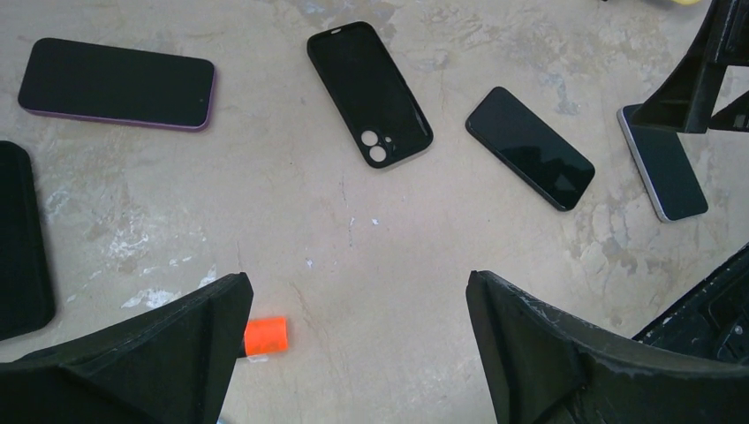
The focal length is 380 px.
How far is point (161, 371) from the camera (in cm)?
8.7
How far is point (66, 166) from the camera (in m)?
0.309
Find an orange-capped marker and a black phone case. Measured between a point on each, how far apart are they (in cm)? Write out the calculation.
Orange-capped marker: pixel (263, 340), depth ≈ 29.7 cm
Black phone case: pixel (26, 298), depth ≈ 27.6 cm
Gap in the image plane ≈ 17.3 cm
Depth gap = 29.7 − 27.6 = 2.1 cm
Straight-line distance = √(gap in the image plane² + depth gap²) = √(17.3² + 2.1²) = 17.4 cm
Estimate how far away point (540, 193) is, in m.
0.399
